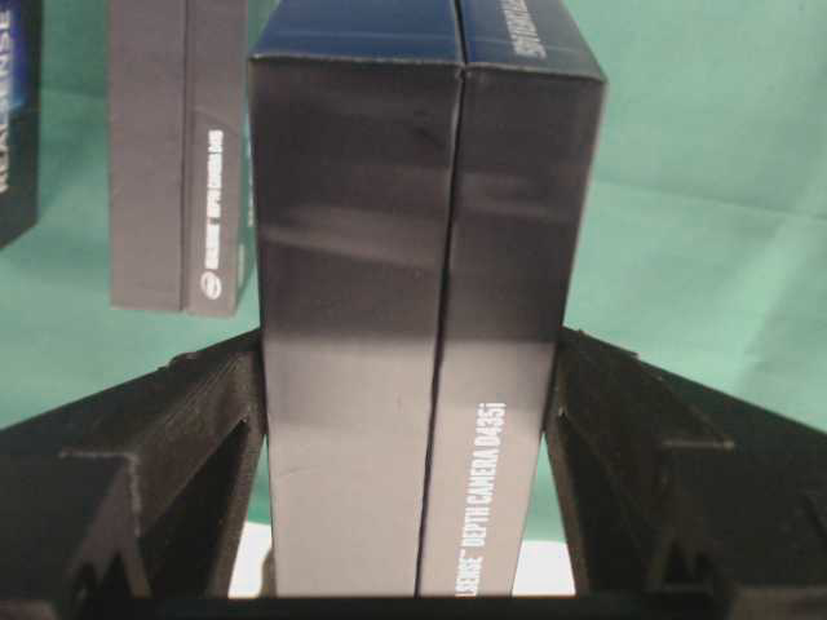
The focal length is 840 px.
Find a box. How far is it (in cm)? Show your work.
Location: (414, 258)
Edge pixels: (260, 298), (566, 298)
Apparent size = 566 - 260 = 306 px
Actual size: about 4.7 cm
Depth = focal length * actual size / apparent size = 840 * 4.7 / 306 = 12.9 cm
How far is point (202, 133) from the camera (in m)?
0.34
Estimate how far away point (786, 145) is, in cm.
43.4
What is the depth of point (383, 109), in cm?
10.9
